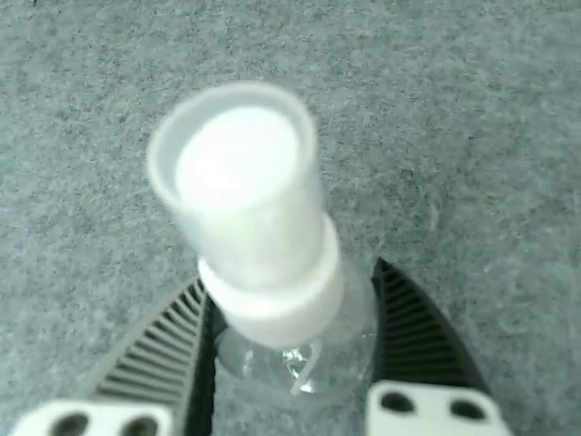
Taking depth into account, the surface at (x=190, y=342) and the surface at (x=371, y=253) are 13.5 cm apart.
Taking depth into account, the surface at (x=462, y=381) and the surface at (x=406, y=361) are 1.1 cm apart.
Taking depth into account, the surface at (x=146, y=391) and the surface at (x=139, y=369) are 0.6 cm apart.
